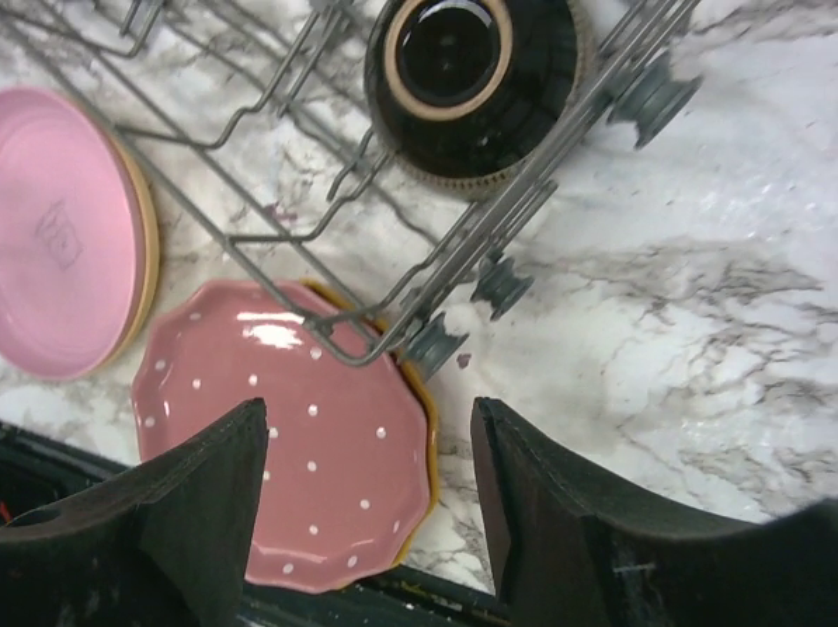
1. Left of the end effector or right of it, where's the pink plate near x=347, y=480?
Left
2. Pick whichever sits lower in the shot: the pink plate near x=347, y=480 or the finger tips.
The pink plate near x=347, y=480
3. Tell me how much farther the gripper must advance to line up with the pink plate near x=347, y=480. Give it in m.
About 0.068m
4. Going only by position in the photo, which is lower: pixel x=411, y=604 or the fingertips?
Pixel x=411, y=604
